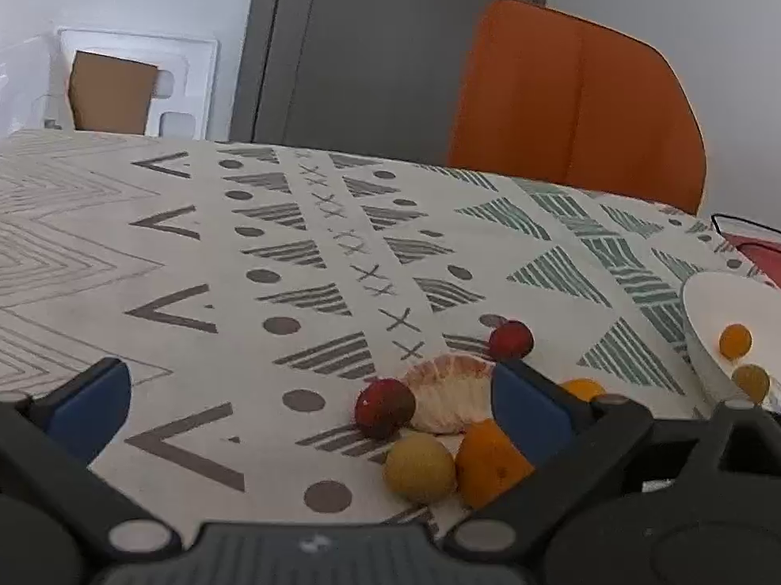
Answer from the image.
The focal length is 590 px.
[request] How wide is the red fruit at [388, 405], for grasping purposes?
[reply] approx. 1.0 inches
